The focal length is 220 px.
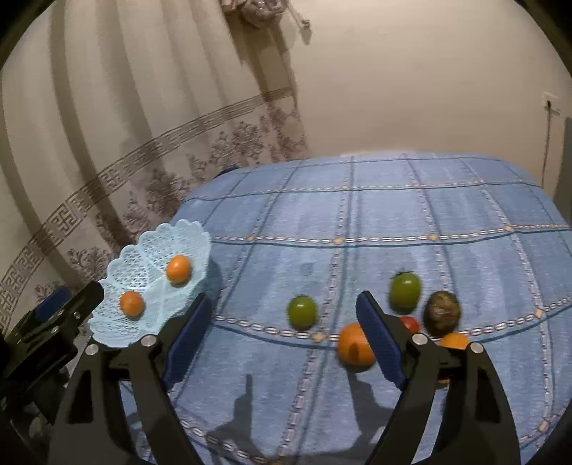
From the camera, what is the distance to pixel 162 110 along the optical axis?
40.3cm

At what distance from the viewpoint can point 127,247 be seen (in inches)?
11.89

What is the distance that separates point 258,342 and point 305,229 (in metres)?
0.17

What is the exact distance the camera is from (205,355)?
0.20 meters

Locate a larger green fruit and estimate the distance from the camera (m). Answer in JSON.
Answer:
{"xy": [405, 290], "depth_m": 0.170}

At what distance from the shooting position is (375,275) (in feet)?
0.73

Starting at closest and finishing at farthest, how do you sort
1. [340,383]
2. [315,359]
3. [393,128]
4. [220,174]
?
[340,383], [315,359], [220,174], [393,128]

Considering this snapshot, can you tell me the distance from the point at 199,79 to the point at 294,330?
0.69 metres

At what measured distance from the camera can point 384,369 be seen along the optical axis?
0.234ft

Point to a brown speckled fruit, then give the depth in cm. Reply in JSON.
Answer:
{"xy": [441, 313], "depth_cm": 14.6}

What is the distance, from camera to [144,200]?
1.505ft

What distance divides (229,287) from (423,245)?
24.5 centimetres

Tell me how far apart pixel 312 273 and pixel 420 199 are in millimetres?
207

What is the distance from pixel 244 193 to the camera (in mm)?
440

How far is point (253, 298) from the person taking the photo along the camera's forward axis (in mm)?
242

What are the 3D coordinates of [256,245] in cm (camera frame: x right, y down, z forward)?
(-3.8, 1.3, 30.8)

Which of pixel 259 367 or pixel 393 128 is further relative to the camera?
pixel 393 128

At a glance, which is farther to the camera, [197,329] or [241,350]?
[241,350]

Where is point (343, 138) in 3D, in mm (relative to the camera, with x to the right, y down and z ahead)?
(299, -493, 1010)

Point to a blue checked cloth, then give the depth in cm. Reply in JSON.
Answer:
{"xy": [357, 215], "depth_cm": 30.2}
